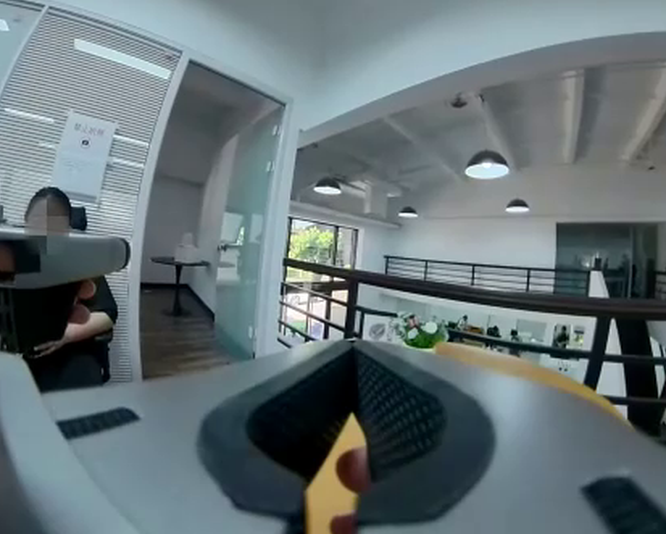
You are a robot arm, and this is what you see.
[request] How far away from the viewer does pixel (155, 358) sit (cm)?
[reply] The camera is 179.5 centimetres from pixel (155, 358).
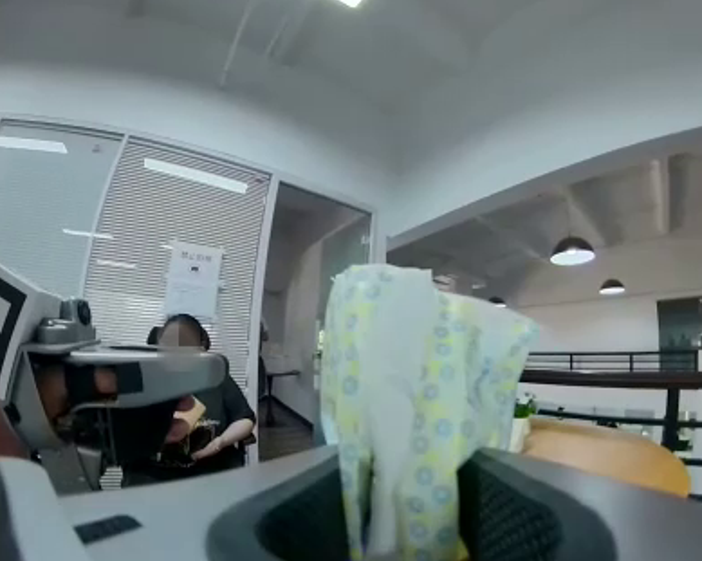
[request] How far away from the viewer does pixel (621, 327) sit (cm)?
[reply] The camera is 385.3 centimetres from pixel (621, 327).
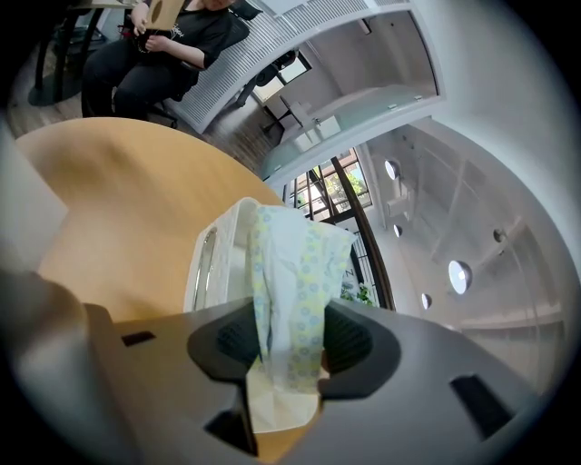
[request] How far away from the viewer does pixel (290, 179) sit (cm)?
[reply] The camera is 141.8 centimetres from pixel (290, 179).
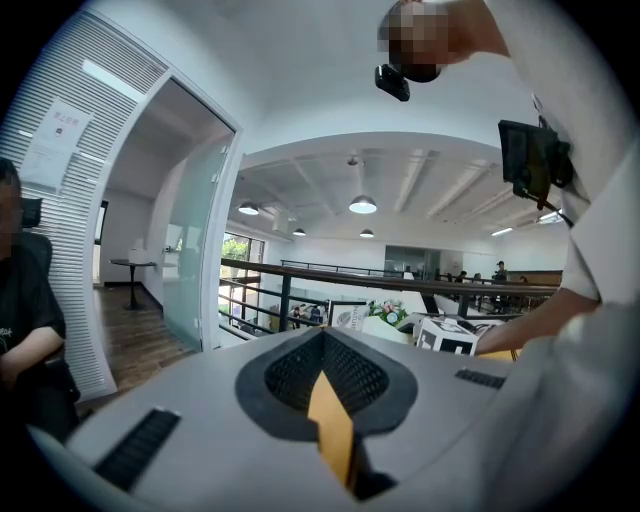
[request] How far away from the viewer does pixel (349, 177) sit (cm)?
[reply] The camera is 369.8 centimetres from pixel (349, 177).
